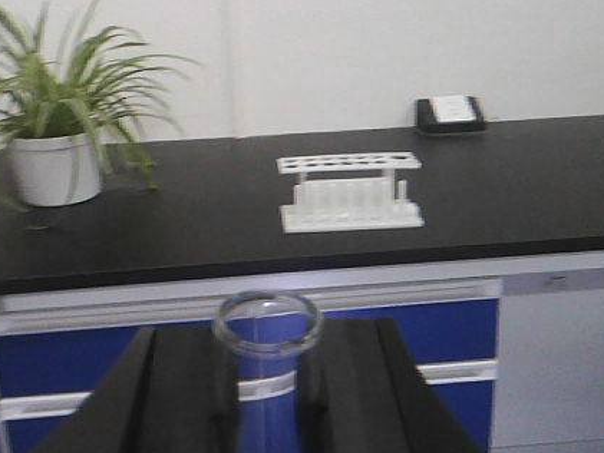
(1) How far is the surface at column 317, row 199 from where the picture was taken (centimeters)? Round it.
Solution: 113 cm.
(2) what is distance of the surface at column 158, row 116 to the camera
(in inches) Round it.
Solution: 64 in.
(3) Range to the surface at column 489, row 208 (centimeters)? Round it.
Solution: 118 cm.
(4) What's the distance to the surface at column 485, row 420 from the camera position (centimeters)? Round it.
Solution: 118 cm.
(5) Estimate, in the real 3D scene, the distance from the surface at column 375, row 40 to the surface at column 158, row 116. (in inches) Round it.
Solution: 21 in.
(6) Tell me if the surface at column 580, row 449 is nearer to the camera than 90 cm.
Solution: Nope.
